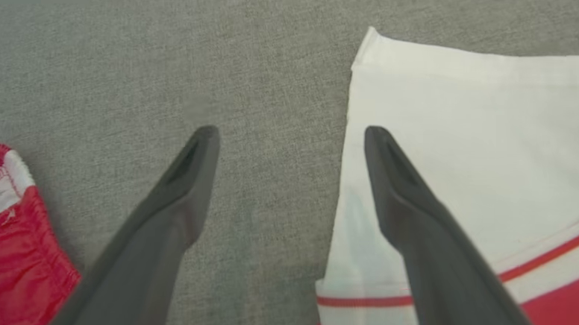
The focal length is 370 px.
What's the camera depth reading for pixel 322,261, in centimeters? Answer in JSON.
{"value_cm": 16.0}
For my depth test, please say which of pixel 265,10 and pixel 336,321 is the farther object. Answer in JSON.
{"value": "pixel 265,10"}
Out of pixel 173,196 and pixel 174,36, which one is the farther away? Answer in JSON.
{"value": "pixel 174,36"}
